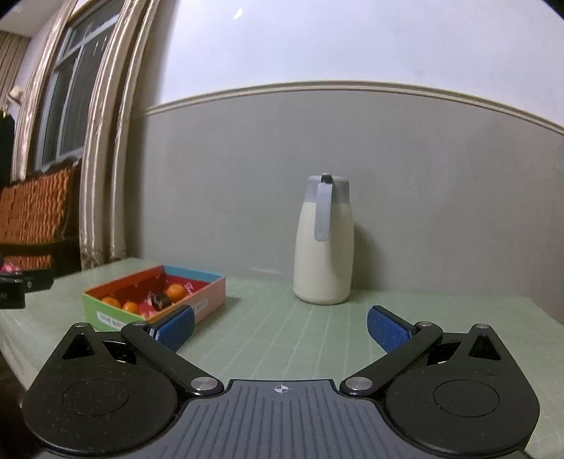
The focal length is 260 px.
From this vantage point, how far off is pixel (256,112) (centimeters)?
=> 69 cm
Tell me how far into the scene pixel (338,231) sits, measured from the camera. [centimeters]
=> 52 cm
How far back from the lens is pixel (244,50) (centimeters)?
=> 70 cm
